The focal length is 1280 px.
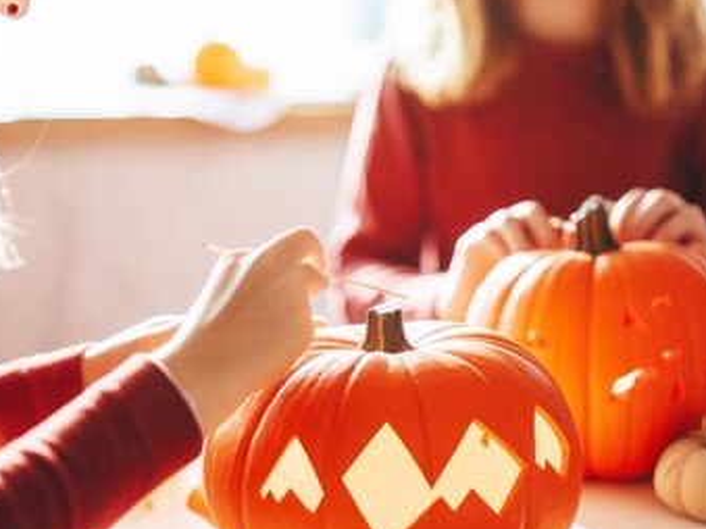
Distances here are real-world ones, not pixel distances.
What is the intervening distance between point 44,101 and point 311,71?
0.64 meters

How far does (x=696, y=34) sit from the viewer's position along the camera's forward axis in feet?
5.46

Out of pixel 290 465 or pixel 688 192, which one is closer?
pixel 290 465

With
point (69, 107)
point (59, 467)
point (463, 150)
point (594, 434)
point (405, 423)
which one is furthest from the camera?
point (69, 107)

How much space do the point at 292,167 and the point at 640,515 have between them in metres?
1.48

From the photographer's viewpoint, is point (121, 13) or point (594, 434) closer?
point (594, 434)

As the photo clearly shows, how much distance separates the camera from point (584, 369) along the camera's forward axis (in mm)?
1011

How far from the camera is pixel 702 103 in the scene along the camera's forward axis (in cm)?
169

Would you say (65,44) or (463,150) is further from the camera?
(65,44)

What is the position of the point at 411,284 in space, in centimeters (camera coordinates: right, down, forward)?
(7, 2, 143)

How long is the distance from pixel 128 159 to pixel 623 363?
1.34m

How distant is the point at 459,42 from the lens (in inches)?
65.4

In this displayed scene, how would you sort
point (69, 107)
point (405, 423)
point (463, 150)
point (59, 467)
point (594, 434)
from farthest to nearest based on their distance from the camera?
point (69, 107) > point (463, 150) > point (594, 434) > point (405, 423) > point (59, 467)

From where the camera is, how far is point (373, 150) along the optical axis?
67.7 inches

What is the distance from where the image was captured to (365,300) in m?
1.54

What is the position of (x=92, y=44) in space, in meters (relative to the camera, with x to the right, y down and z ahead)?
(-0.49, -0.41, 2.47)

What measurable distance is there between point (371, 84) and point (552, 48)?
0.82ft

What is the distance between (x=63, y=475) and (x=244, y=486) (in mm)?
182

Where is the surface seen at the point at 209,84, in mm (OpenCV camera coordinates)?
(-253, -317, 2295)

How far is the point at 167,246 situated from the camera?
225 centimetres

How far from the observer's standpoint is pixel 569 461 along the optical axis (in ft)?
2.73

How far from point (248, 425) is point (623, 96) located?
0.99m

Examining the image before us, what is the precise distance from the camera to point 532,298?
1023mm
